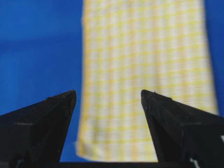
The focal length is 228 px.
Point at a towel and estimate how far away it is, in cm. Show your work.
Location: (147, 69)
Edges: (83, 80), (212, 80)
Apparent span = 212 - 83 = 129 px
Actual span ≈ 14.0 cm
Depth = focal length * actual span / apparent span = 228 * 14.0 / 129 = 24.7 cm
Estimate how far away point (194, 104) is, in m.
0.23
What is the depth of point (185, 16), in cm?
25.1
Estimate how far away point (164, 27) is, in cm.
25.4
